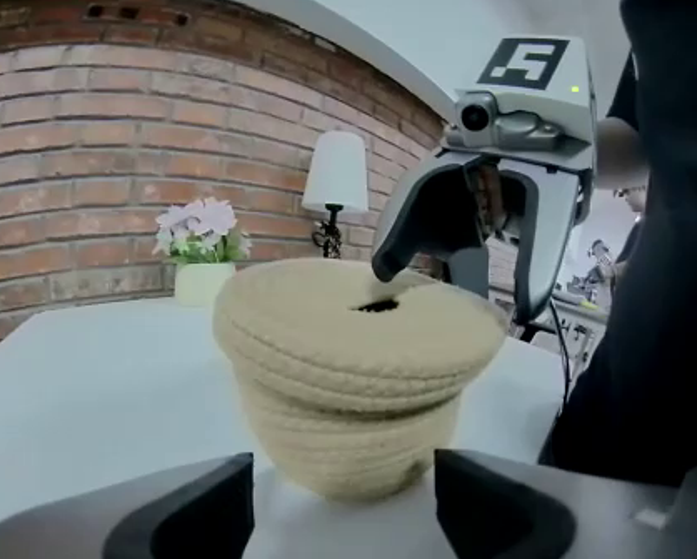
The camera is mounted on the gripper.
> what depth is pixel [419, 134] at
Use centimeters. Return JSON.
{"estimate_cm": 91.1}
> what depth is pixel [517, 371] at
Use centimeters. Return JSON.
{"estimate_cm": 28.8}
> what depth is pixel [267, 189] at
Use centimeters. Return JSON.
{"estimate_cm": 59.4}
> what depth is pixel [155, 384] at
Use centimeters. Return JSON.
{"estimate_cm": 17.8}
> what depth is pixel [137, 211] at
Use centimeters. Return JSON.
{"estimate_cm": 41.8}
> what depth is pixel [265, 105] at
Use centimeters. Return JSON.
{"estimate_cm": 55.3}
